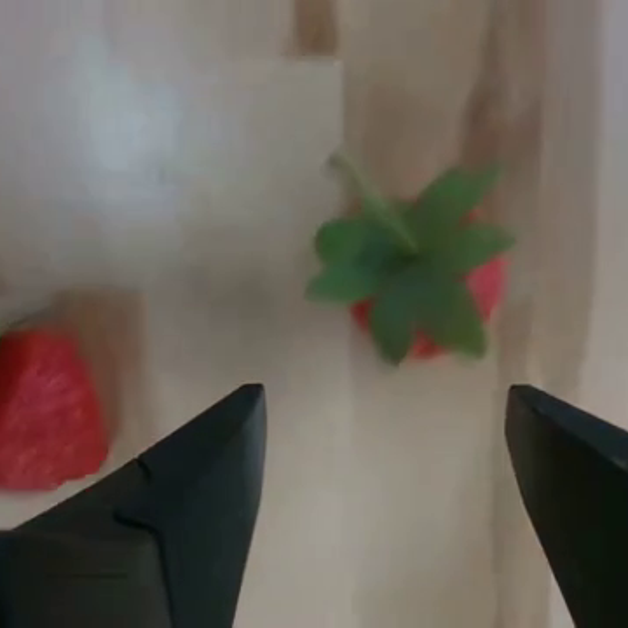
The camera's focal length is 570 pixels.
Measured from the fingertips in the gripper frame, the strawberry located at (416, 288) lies 0.4 cm to the right, 1.6 cm up and 2.5 cm forward.
